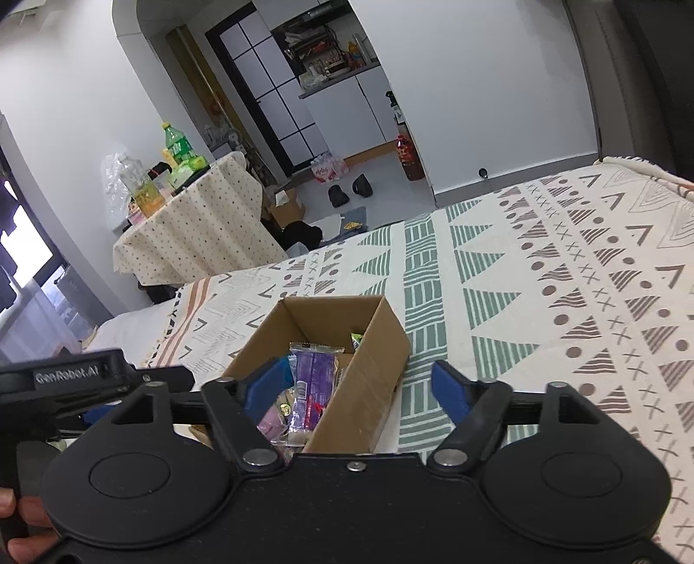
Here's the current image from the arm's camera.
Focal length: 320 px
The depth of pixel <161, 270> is eight hundred ninety-nine millimetres.
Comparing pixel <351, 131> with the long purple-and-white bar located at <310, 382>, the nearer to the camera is the long purple-and-white bar located at <310, 382>.
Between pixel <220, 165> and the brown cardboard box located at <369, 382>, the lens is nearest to the brown cardboard box located at <369, 382>.
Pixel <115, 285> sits one thousand four hundred twenty-four millimetres from the camera.
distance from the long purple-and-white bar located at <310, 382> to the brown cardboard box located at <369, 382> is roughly sixty-eight millimetres
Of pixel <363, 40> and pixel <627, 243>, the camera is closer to pixel <627, 243>.
